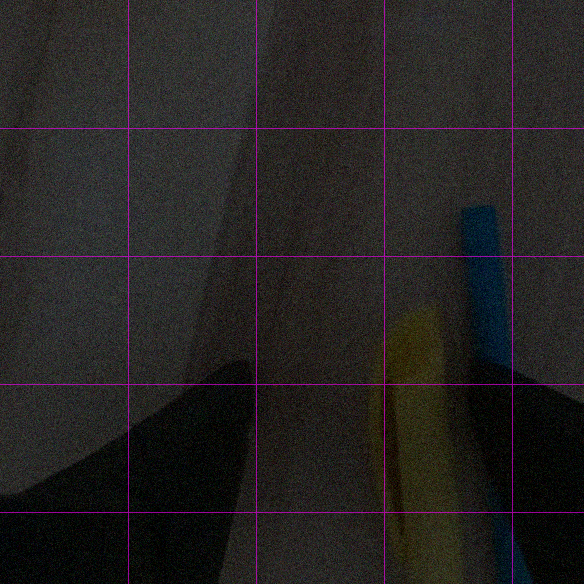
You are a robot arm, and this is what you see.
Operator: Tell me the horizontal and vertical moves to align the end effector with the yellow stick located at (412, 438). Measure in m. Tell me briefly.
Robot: I'd say 0.01 m to the right and 0.01 m down.
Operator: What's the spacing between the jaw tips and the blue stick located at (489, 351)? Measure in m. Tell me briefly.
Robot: I estimate 0.03 m.
